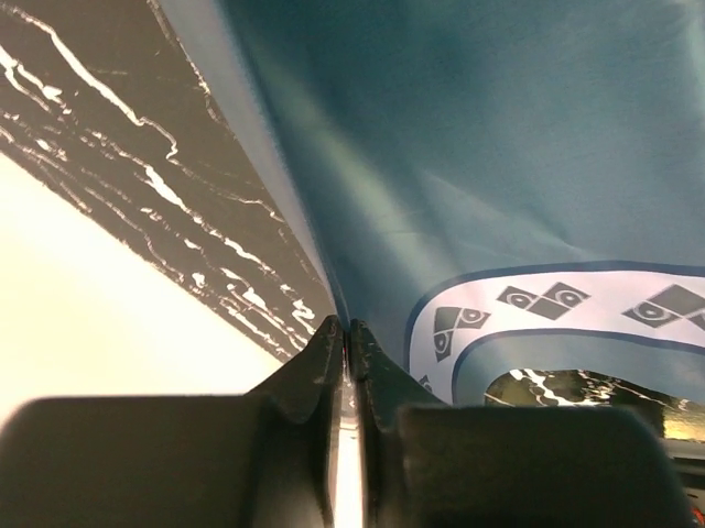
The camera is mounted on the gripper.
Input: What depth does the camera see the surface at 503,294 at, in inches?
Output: about 8.6 in
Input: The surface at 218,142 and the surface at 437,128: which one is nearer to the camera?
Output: the surface at 437,128
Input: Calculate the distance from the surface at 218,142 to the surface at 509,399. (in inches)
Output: about 9.9 in
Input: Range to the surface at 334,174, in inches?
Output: about 7.5 in
